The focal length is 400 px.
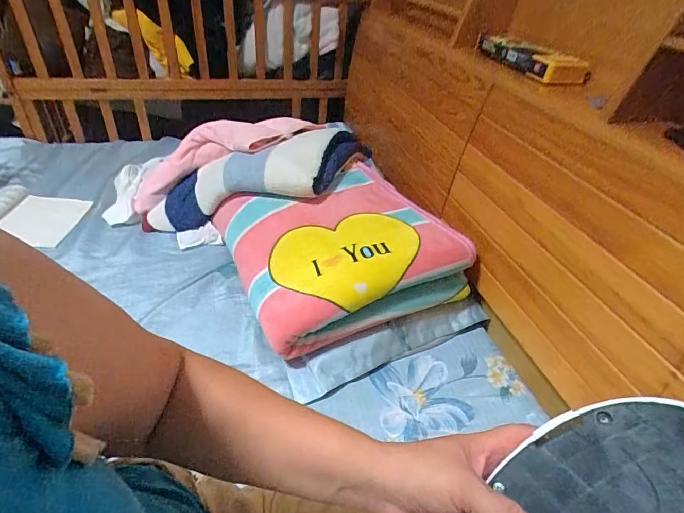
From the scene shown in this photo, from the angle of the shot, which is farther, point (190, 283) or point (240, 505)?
point (190, 283)

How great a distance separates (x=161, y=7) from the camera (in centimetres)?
116.5

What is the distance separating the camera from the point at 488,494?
0.246m

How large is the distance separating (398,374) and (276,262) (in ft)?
0.981

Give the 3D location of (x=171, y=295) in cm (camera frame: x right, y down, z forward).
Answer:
(-36.0, 8.2, 83.6)

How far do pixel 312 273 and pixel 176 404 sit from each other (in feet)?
1.383

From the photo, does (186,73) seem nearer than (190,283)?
No

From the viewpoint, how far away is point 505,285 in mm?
755

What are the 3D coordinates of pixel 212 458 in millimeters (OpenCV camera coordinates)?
(-98, 152, 299)

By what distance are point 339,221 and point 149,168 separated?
59.1 centimetres

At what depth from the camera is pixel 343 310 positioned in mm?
651

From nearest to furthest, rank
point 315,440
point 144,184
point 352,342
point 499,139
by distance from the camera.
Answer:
point 315,440
point 352,342
point 499,139
point 144,184

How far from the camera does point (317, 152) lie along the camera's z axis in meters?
0.870

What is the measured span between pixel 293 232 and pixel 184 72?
825mm

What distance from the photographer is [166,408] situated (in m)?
0.295

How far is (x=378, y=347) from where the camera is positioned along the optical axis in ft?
2.341

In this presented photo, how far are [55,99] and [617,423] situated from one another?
1602 mm

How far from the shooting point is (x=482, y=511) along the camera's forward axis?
24.4 centimetres

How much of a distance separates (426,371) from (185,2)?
114.2 centimetres

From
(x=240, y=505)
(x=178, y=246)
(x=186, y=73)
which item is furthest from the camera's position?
(x=186, y=73)

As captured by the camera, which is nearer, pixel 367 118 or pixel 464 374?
pixel 464 374

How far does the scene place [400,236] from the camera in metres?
0.731

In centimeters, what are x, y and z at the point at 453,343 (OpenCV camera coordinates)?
(21.5, 16.8, 76.4)
